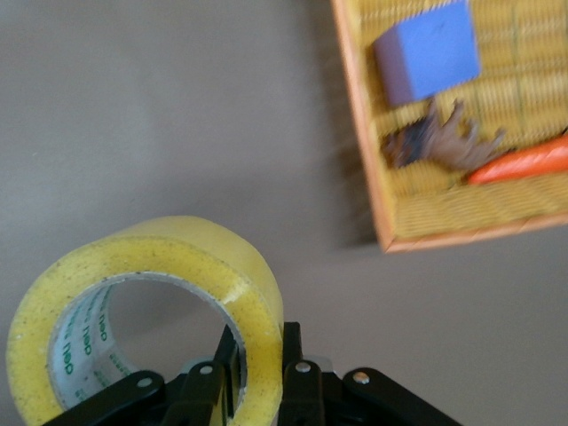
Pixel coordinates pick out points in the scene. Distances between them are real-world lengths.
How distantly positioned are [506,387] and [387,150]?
326 mm

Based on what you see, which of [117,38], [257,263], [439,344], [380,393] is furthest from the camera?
[439,344]

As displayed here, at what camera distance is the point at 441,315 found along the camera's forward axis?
389mm

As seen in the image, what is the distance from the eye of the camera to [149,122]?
343 mm

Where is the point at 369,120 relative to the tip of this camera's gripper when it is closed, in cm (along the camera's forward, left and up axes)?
(11.6, -7.9, 13.7)

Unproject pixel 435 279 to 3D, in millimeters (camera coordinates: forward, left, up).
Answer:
(380, -166, -72)

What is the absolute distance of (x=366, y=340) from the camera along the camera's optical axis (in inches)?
15.52

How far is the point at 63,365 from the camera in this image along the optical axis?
13.6 centimetres

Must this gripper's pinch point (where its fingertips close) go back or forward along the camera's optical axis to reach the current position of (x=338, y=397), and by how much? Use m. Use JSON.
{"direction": "back", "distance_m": 0.055}

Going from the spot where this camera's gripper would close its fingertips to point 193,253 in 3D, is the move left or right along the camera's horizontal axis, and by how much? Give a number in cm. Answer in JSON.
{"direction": "left", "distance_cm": 2.3}

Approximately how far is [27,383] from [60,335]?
0.068ft

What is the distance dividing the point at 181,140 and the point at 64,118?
0.389 ft

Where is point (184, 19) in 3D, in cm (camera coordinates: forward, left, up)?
(32.4, 9.7, 18.5)

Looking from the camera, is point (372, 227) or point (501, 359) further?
point (501, 359)

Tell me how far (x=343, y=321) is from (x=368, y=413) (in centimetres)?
29.9

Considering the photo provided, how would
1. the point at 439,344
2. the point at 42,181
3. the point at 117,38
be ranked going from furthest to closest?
the point at 439,344 → the point at 42,181 → the point at 117,38

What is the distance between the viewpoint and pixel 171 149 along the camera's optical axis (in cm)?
34.9

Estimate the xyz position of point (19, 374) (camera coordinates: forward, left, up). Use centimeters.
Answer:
(12.8, 10.1, -6.0)

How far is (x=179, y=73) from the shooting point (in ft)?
1.095

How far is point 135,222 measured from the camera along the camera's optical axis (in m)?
0.364

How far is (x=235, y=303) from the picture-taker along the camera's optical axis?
0.127m

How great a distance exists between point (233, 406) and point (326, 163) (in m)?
0.260

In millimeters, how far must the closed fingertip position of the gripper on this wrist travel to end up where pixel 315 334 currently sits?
245

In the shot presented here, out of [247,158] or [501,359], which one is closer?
[247,158]

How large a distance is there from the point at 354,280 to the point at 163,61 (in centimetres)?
29.8

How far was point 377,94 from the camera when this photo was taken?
0.327m

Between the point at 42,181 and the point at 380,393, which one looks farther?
the point at 42,181
